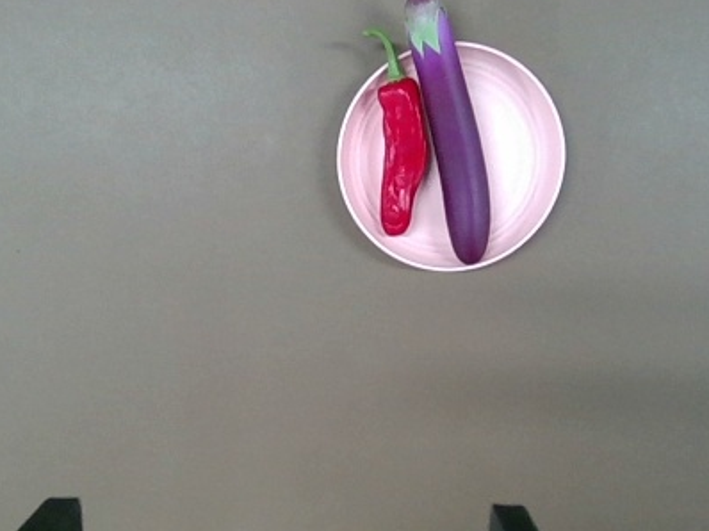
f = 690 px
Camera-to-chili near (399,155) range? In m, please. No need to be exact. Tell me briefly.
Looks like 0.60 m.
camera to the eggplant near (453,132) distance pls
In m, please. No need to be exact. Tell me briefly.
Roughly 0.58 m.
How far are the eggplant near (453,132) and the plate near (522,152) from each other? In m, please. No need to be exact. Tell me briefly.
0.08 m
What depth does the camera see the plate near (522,152) at? In m, please. No need to be exact. Tell me briefly.
Looks like 0.63 m.
Using depth, how far is the spot at (398,300) from the chili near (399,155)? In m, please. No need to be exact. Tell me briefly.
Looks like 0.14 m.
